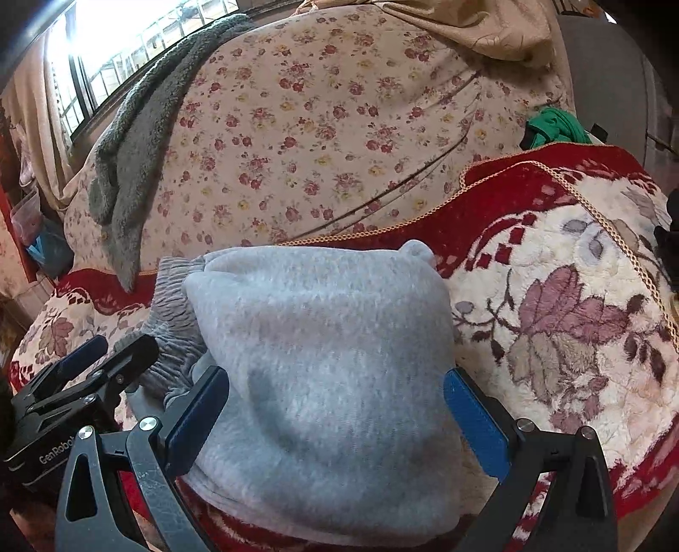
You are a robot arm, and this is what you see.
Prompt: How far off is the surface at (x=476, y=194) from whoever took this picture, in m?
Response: 0.350

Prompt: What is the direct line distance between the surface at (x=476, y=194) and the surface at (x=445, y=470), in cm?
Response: 38.5

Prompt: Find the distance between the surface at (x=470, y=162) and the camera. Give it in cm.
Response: 38.1

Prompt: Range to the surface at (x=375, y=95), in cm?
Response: 39.0

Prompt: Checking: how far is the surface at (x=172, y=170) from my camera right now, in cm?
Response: 47.6

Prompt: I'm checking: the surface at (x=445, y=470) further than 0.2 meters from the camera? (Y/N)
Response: N

